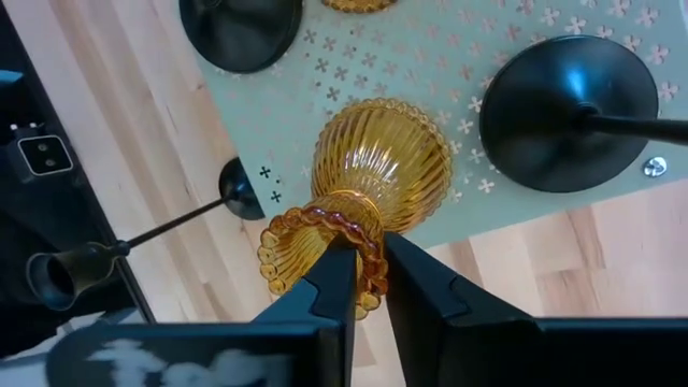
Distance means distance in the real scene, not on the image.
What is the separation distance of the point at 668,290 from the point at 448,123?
0.879 ft

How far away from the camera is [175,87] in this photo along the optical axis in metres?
0.36

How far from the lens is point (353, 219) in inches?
3.94

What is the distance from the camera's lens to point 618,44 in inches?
5.53

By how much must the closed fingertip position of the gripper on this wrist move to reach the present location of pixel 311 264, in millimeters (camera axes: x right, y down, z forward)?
(-21, 5, 7)

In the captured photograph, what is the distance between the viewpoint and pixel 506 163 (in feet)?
0.53

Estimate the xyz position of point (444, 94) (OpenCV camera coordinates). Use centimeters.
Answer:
(4.9, -4.8, 16.9)

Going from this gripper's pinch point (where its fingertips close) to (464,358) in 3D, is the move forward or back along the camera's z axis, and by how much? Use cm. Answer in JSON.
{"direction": "back", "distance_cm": 5.5}

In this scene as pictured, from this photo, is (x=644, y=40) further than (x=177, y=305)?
No

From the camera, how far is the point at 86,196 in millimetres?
434

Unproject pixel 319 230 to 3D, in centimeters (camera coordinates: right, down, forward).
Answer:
(-0.7, 1.2, 11.0)

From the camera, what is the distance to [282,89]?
0.19 metres

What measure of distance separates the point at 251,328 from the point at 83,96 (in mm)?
481

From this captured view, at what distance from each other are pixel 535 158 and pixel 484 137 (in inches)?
0.96

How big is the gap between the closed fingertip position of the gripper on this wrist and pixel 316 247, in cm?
2.0

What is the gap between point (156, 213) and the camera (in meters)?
0.41

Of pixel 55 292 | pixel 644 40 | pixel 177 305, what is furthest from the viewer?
pixel 177 305

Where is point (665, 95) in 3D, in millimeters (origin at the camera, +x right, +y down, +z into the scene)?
(135, -41, 145)

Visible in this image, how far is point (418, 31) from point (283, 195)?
11.3cm

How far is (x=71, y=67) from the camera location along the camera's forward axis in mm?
393

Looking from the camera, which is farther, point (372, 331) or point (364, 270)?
point (372, 331)

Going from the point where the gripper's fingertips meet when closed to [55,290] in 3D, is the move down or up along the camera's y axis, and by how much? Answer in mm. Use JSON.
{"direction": "down", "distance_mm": 33}

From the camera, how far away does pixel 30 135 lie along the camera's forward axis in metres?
0.39

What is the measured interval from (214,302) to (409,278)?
398 mm

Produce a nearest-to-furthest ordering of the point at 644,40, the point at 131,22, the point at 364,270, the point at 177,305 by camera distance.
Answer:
the point at 364,270 < the point at 644,40 < the point at 131,22 < the point at 177,305

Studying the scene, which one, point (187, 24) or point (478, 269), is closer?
point (187, 24)

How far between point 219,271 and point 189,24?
294mm
